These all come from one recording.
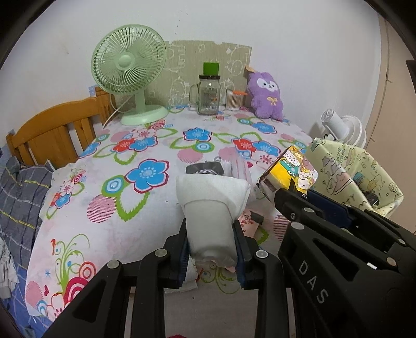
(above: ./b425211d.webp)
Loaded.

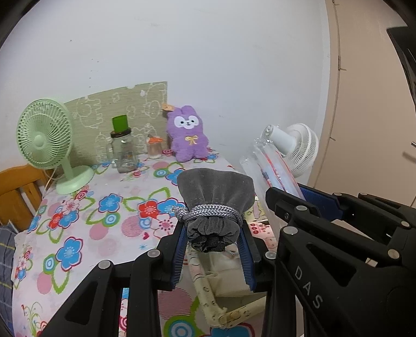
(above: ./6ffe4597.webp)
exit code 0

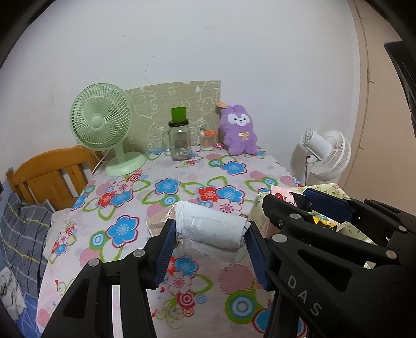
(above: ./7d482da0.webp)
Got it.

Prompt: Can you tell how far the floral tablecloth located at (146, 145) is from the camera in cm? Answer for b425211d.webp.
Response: The floral tablecloth located at (146, 145) sits about 34.7 cm away.

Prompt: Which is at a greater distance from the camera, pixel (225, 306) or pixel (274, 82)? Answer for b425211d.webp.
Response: Pixel (274, 82) is the more distant one.

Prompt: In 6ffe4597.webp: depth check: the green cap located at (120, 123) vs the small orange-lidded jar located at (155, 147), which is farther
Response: Farther: the small orange-lidded jar

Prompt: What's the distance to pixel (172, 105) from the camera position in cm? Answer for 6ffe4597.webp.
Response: Maybe 61.9 cm.

